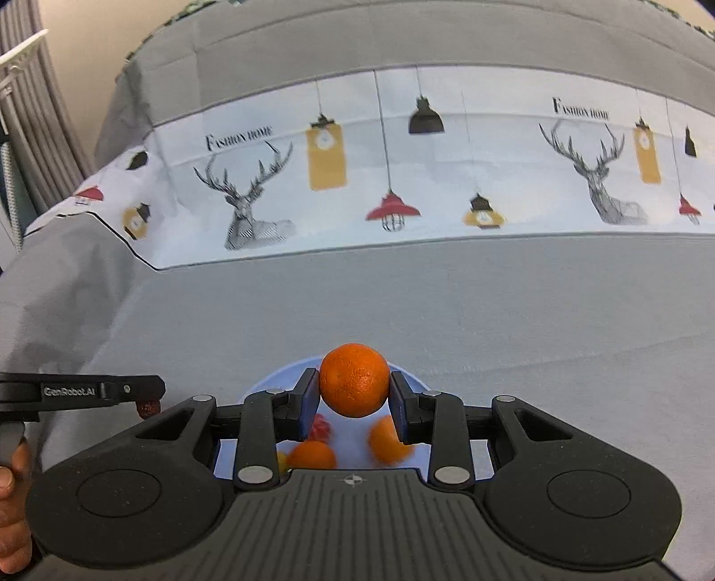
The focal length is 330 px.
[request] Is the distance from the camera to the point at (160, 234) smaller than the distance from the camera to the point at (446, 272)?
[reply] Nope.
[request] Estimate depth: the point at (578, 292).
[reply] 0.340 m.
[request] Which sits in front relative to the camera, the point at (336, 139) or the point at (138, 390)?
[reply] The point at (138, 390).
[request] How far off is the point at (136, 87) from whoever took this picture?
[reply] 0.501 m.
[request] Check whether the distance from the camera to the point at (129, 179) exceeds 1 m.
[reply] Nope.
[request] how far the point at (336, 139) from the point at (446, 272)
[reply] 0.291 m.
